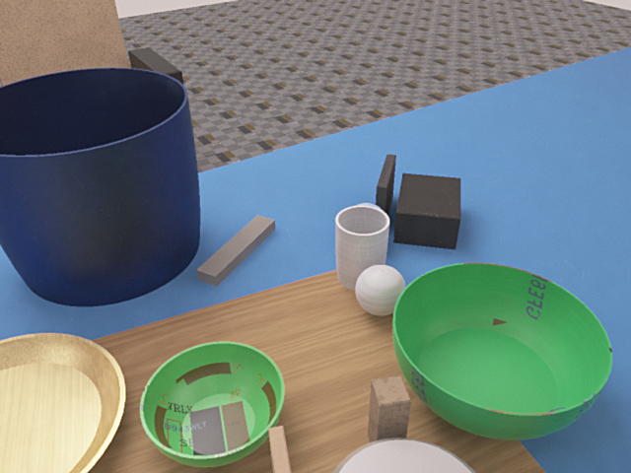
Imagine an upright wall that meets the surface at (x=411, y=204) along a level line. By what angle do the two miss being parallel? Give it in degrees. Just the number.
90
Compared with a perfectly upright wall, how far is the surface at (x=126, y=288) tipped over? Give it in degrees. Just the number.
9
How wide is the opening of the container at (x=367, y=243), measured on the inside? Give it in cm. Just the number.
4
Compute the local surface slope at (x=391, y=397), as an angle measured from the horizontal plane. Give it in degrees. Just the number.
1
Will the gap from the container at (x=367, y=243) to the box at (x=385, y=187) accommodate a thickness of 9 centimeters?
nope
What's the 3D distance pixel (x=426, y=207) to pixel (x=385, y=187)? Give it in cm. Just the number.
4
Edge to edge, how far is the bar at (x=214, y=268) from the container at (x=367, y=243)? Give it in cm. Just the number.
8
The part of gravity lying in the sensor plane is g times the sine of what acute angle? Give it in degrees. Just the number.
54
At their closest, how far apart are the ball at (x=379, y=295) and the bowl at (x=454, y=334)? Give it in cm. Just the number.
2
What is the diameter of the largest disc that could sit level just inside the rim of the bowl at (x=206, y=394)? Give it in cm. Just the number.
8
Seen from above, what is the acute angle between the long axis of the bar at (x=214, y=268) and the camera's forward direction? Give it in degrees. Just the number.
29
